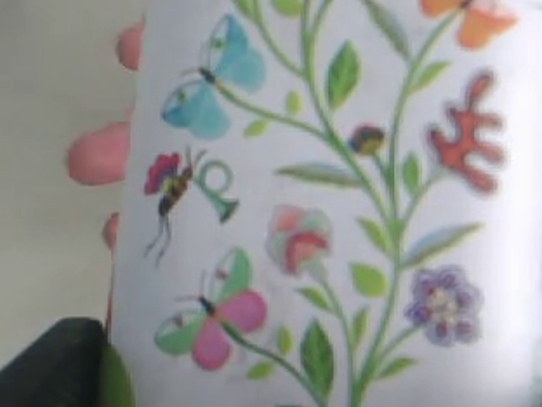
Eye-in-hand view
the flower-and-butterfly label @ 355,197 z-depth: 9.0 cm
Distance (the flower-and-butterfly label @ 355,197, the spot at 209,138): 1.7 cm
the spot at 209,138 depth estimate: 9.4 cm
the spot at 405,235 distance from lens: 8.9 cm
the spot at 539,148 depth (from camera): 9.3 cm
